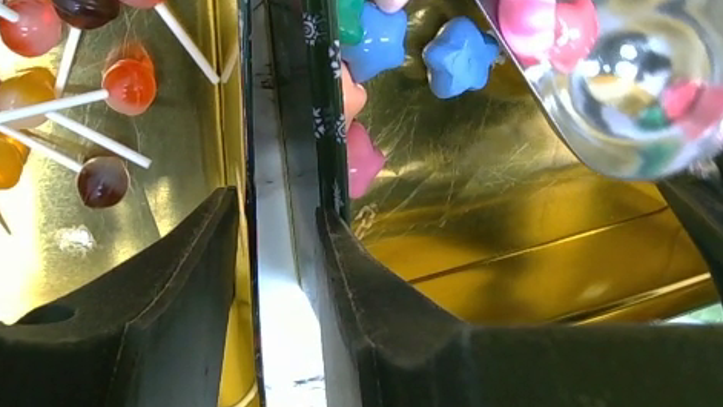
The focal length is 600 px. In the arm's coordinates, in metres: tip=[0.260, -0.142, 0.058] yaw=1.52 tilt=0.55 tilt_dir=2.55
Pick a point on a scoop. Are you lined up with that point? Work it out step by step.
Scoop: at (666, 91)
Spot straight below the gripper: (241, 170)
Offset right in the picture ~ 0.117 m
Offset up in the picture ~ 0.023 m
Picture right, in the arm's axes = (cos(yaw), sin(yaw)) = (cos(1.52), sin(1.52)) = (0.051, 0.999)
Picture up, in the arm's axes = (-sin(yaw), cos(yaw)) = (-0.999, 0.051)
Move = offset right * picture right + offset up * picture up = 0.117 * (0.051, 0.999) + 0.023 * (-0.999, 0.051) = (-0.017, 0.118) m
Goal = tip + move = (0.260, -0.142) + (-0.017, 0.118) = (0.243, -0.024) m
Distance to move = sqrt((-0.017)**2 + 0.118**2) = 0.119 m
Lined up (within 0.02 m)? 0.119 >= 0.02, so no
